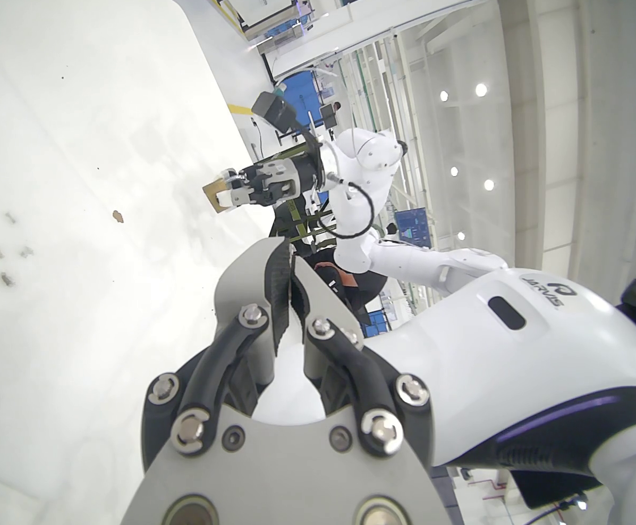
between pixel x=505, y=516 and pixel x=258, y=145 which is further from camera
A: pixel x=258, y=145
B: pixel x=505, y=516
B
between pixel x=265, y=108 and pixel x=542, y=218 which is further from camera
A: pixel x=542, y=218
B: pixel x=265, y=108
A
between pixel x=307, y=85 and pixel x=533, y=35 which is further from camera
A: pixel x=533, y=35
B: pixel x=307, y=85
B
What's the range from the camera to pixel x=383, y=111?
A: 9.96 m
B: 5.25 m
B
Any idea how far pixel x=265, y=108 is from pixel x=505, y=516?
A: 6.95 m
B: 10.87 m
A
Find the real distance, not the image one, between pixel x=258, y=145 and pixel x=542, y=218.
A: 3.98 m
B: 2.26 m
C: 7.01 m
A
